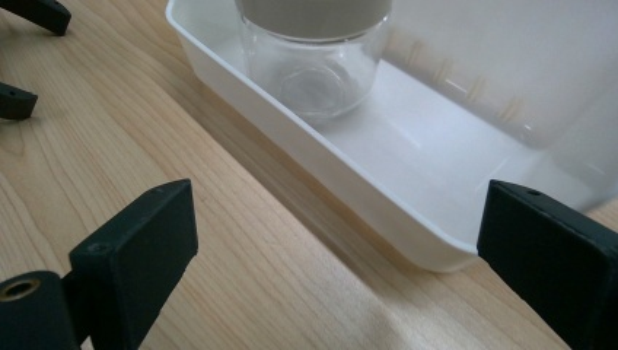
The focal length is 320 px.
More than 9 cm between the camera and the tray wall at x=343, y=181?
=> yes
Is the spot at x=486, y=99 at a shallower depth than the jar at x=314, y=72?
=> no
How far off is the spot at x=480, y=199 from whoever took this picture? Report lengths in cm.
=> 17.8 cm
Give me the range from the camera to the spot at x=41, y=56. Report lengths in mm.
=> 244 mm
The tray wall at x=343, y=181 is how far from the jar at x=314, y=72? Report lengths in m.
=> 0.057 m
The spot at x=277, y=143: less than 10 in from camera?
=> yes
